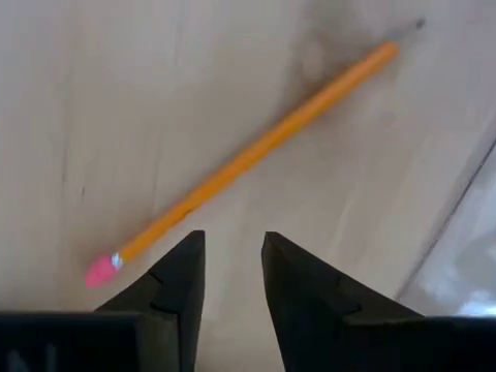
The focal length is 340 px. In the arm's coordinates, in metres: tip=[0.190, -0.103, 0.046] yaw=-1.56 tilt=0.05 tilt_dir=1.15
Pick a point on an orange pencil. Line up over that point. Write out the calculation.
Orange pencil: at (253, 155)
Where the gripper would land: (230, 190)
Error right in the picture ~ 0.010 m
Error up in the picture ~ 0.018 m
Picture right, in the arm's axes = (cos(yaw), sin(yaw)) = (cos(-1.56), sin(-1.56)) = (0.011, -1.000)
Picture up, in the arm's axes = (-sin(yaw), cos(yaw)) = (1.000, 0.011)
Move = error right * picture right + error up * picture up = 0.010 * (0.011, -1.000) + 0.018 * (1.000, 0.011) = (0.018, -0.010) m
New position = tip + move = (0.190, -0.103) + (0.018, -0.010) = (0.208, -0.113) m
Distance to move = sqrt(0.018**2 + (-0.010)**2) = 0.021 m
Lined up before the move (within 0.02 m)? 0.021 >= 0.02, so no
